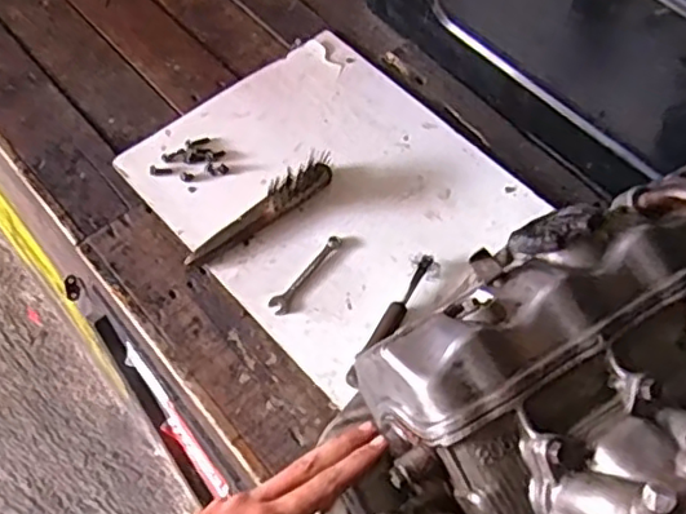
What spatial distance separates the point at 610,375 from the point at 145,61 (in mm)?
743

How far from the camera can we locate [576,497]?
41.6 centimetres

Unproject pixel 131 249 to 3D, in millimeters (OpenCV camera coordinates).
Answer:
(-242, -8, 815)

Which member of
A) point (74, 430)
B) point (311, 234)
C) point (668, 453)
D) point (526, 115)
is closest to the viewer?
point (668, 453)

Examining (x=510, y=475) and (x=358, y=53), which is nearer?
(x=510, y=475)

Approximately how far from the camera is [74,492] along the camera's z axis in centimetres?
127.7

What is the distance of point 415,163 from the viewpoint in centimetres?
91.3

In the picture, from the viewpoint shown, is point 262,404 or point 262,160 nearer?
point 262,404

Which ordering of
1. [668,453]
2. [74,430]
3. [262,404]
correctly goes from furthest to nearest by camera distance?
[74,430]
[262,404]
[668,453]

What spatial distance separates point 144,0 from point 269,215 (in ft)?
1.408

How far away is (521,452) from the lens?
17.43 inches

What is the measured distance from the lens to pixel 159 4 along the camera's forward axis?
40.47 inches

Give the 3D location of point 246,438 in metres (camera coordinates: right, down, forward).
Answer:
(-0.097, 0.181, 0.722)

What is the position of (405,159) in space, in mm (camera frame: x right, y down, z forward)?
(75, -121, 914)

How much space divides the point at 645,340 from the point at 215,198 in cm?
52.0

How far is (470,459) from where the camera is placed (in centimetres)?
43.7

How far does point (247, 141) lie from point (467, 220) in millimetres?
282

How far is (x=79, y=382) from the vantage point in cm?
138.7

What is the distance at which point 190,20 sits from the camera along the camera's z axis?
101.9cm

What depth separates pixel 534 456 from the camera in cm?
43.7

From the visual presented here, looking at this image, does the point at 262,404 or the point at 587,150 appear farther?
the point at 587,150

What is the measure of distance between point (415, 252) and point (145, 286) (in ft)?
1.002

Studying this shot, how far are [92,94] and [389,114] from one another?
0.387m
